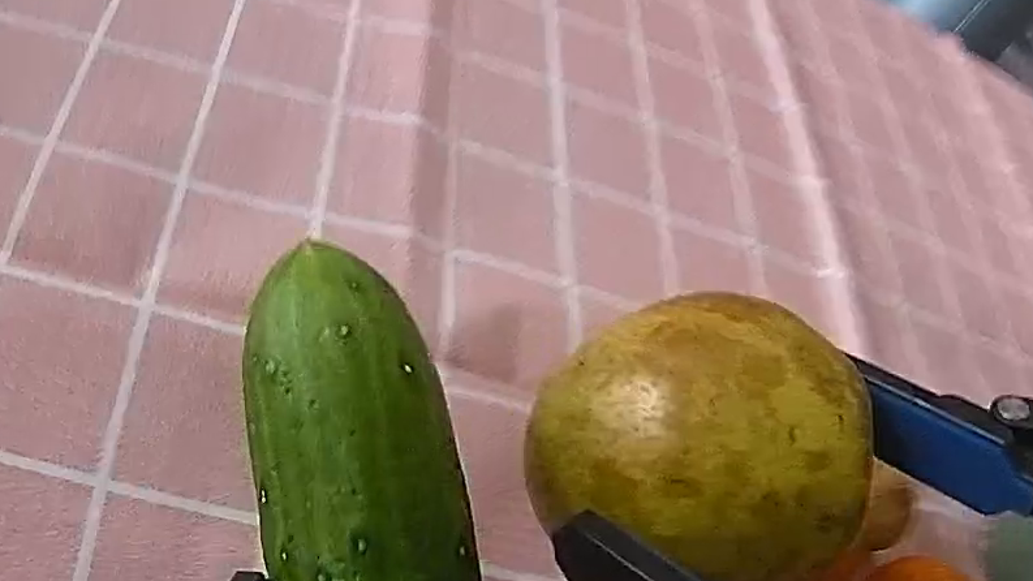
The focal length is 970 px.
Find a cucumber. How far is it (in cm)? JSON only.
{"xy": [358, 542], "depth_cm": 12.9}
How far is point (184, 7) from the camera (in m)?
0.293
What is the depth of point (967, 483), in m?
0.160
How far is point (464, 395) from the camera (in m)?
0.252
